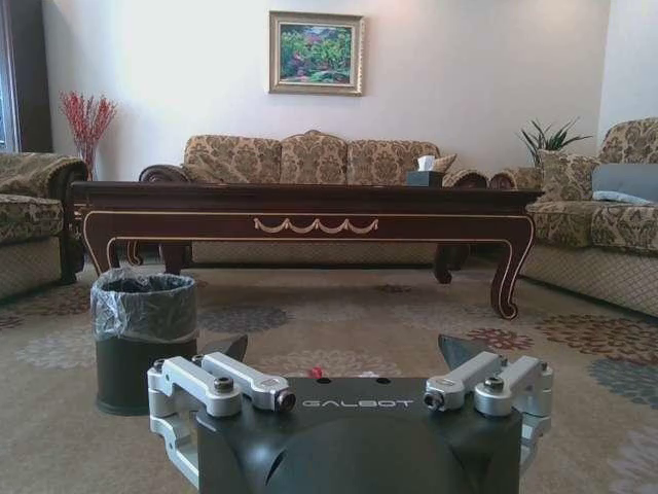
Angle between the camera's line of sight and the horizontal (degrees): 7
